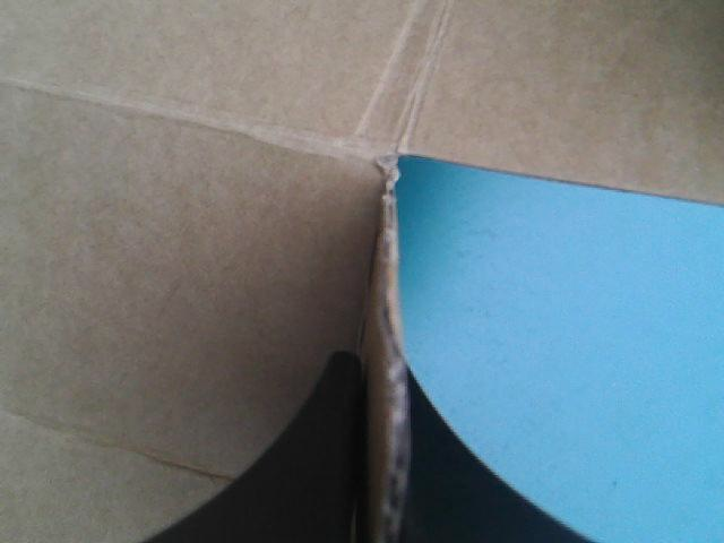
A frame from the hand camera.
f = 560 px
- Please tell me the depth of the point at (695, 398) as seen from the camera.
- 309 mm
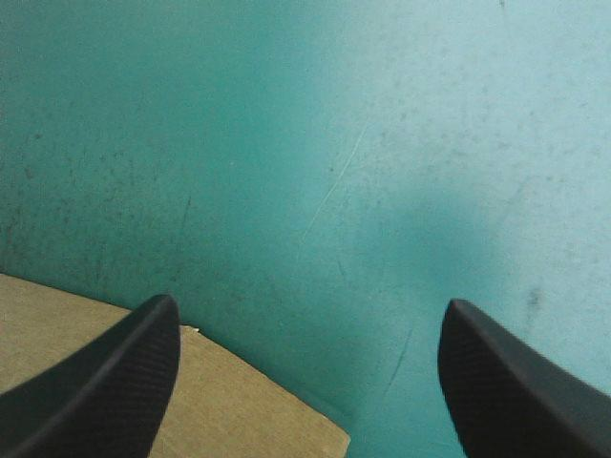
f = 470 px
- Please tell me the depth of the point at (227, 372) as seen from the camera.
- 269 mm
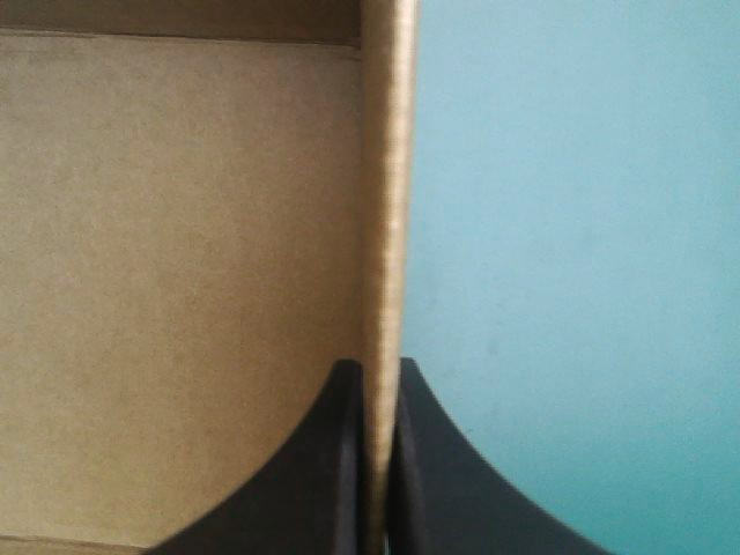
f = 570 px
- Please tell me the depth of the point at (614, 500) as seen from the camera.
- 277 mm
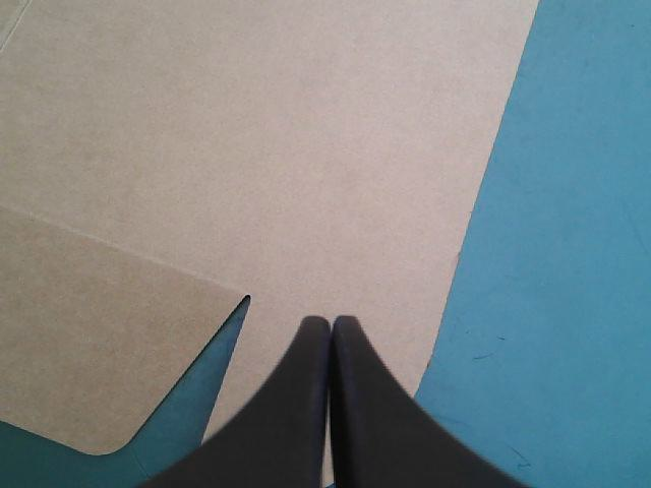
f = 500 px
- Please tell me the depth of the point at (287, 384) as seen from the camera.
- 87 mm
